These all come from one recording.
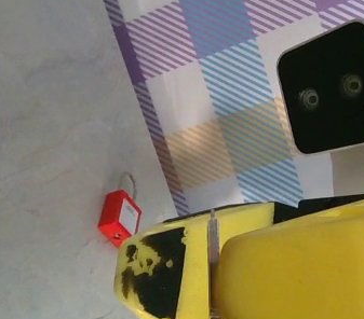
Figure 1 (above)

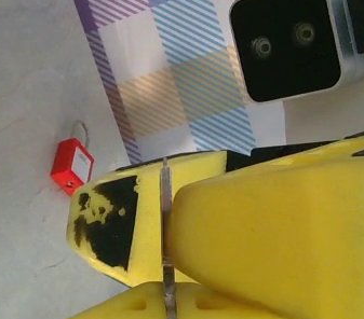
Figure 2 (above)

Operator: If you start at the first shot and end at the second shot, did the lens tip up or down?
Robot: Down
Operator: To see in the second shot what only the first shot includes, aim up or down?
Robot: Up
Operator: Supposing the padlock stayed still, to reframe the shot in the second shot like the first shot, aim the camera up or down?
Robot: Up
